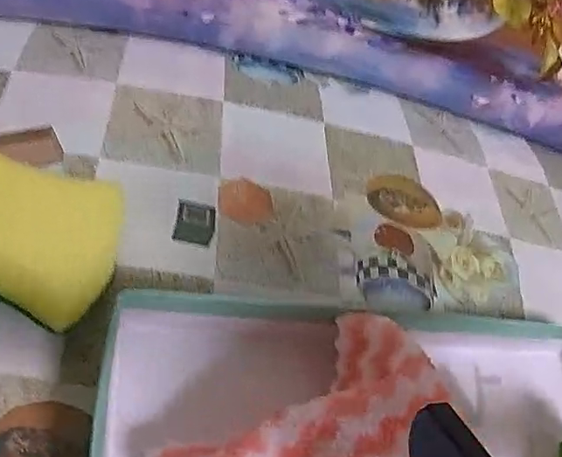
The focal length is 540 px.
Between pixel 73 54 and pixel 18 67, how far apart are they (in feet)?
0.122

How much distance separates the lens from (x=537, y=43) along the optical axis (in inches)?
14.61

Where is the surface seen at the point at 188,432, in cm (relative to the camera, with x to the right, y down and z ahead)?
(-3.7, 8.4, 20.9)

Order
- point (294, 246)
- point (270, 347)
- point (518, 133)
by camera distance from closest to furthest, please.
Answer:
1. point (270, 347)
2. point (294, 246)
3. point (518, 133)

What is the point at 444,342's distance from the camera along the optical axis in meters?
0.275

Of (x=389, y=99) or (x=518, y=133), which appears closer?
(x=389, y=99)

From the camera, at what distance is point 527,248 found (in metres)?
0.347

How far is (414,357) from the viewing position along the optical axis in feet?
0.665

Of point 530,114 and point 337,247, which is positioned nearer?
point 337,247

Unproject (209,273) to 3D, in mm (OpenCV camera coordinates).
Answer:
(-35, 22, 258)

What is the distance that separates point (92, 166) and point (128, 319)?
0.307ft

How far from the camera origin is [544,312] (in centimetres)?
32.1

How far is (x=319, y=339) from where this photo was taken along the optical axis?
0.808ft

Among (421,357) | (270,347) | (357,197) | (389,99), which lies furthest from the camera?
(389,99)

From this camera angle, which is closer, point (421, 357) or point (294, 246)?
point (421, 357)

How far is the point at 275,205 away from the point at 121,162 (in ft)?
0.285

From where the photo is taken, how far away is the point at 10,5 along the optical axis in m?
0.308

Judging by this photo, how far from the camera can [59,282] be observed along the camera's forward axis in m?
0.187

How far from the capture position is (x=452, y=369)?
0.892 ft

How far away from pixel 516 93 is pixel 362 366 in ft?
0.973

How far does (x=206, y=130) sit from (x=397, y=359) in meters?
0.176

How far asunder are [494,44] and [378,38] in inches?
3.74

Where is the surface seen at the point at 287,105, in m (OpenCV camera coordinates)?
(0.005, -0.080, 0.344)
